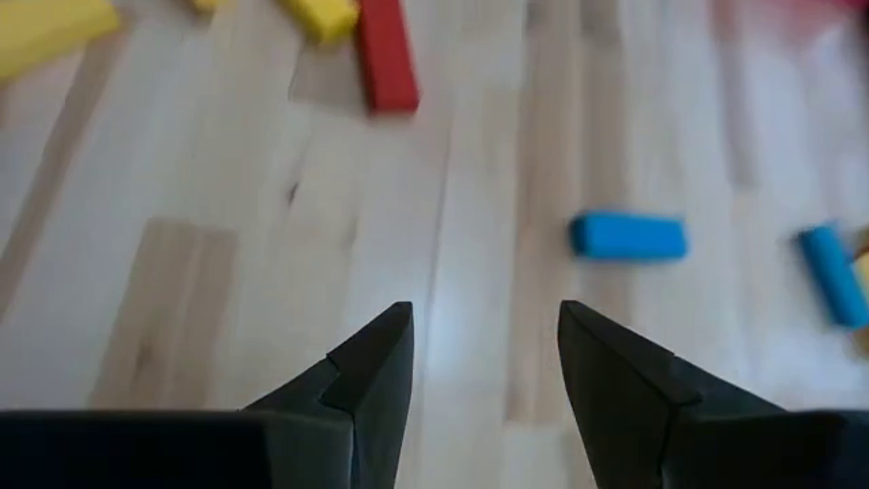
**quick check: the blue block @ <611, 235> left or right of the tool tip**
right

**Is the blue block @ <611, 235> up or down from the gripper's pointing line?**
down

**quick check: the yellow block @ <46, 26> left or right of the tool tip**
left

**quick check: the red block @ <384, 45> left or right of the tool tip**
left

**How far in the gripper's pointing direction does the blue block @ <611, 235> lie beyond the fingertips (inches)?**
5.8 in

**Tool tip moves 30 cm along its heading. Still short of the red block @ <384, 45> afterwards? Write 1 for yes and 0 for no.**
0

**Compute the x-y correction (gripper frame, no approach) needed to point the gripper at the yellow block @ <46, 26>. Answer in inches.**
left: 6.8 in; up: 3.1 in

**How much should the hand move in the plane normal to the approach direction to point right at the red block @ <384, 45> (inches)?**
left: 1.6 in; up: 2.9 in

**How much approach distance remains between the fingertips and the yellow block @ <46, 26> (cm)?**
10.5 cm

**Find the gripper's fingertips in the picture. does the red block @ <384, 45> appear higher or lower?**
higher

